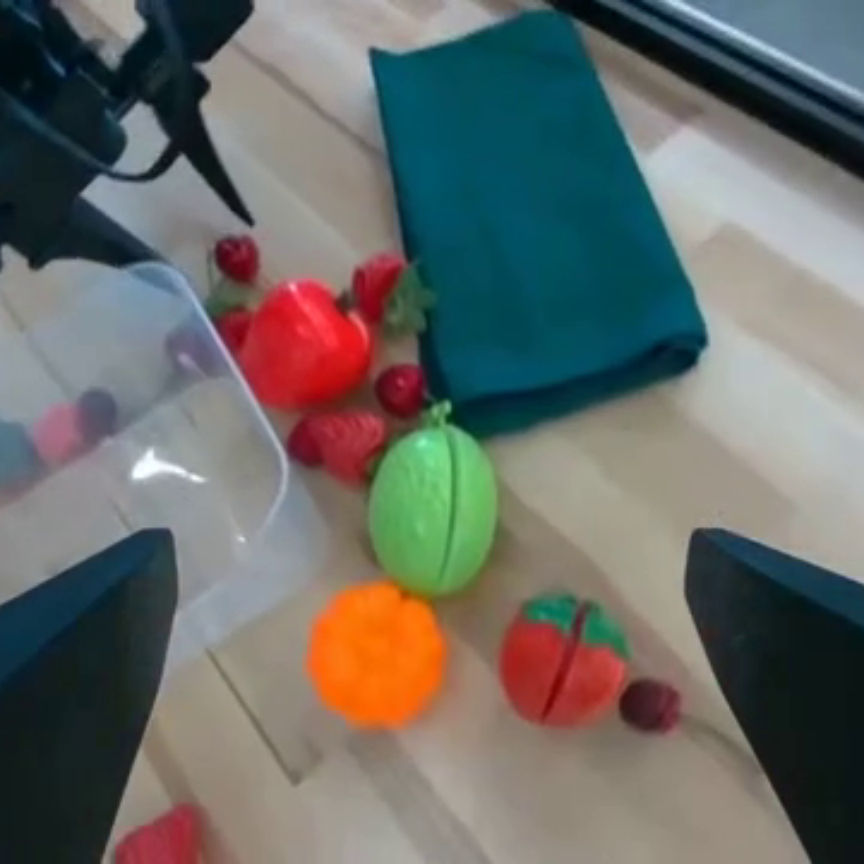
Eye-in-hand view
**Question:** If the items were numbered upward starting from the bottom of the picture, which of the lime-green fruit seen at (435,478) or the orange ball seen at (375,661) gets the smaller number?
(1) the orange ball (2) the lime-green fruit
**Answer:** (1)

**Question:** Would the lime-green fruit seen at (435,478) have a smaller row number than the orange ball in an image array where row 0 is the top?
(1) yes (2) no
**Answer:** (1)

